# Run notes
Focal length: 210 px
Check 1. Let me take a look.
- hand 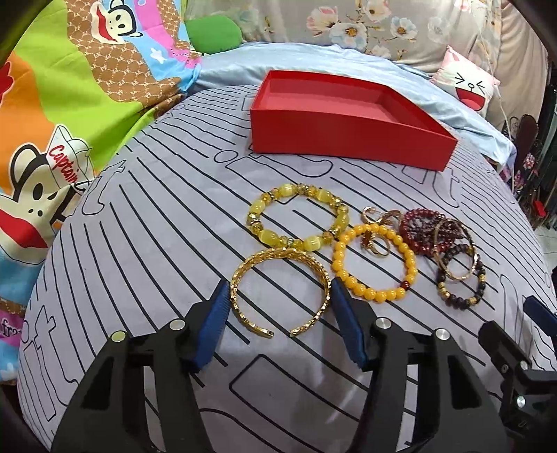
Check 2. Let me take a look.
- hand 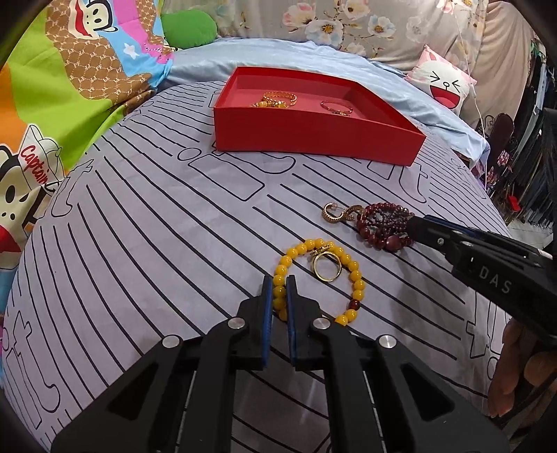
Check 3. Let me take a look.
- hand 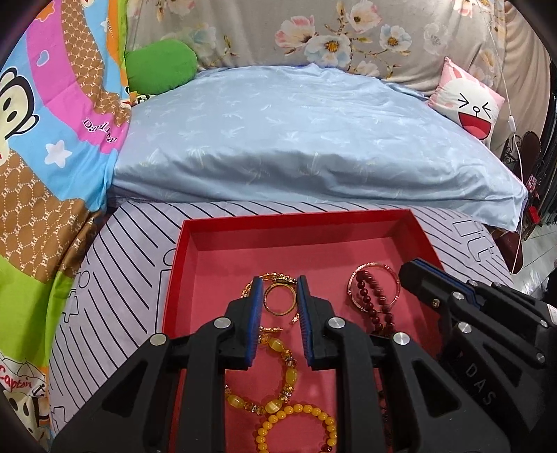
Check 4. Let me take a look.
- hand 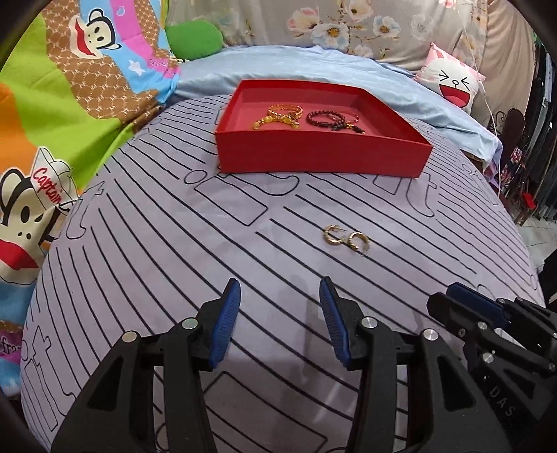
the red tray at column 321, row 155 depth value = 0.202 metres
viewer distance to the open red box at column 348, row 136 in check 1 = 0.190 metres
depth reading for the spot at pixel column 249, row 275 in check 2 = 0.132 metres
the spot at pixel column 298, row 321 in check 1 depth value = 0.113 metres
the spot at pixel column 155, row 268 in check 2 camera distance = 0.124 metres
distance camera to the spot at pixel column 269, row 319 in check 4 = 0.128 metres
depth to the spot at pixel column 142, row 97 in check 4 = 0.334 metres
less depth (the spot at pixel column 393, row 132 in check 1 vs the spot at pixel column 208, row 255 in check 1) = The spot at pixel column 208, row 255 in check 1
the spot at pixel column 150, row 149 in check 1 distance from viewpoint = 0.230 metres
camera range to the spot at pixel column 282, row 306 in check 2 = 0.118 metres
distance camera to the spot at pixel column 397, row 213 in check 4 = 0.189 metres
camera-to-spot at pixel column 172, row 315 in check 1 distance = 0.112 metres
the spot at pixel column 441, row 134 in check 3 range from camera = 0.463 metres
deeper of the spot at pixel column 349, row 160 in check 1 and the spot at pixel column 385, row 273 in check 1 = The spot at pixel column 349, row 160 in check 1
